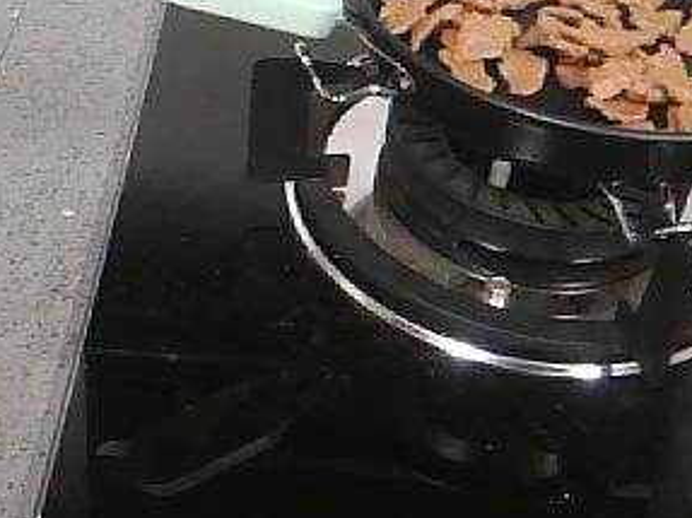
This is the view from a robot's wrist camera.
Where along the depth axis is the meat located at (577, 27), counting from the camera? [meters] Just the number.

0.396

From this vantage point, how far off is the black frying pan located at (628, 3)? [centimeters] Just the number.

42.2

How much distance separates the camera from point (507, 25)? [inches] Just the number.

15.4

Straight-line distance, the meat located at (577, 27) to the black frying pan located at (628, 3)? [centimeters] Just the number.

3.7

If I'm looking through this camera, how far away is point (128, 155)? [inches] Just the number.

17.4

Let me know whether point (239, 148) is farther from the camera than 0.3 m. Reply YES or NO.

YES

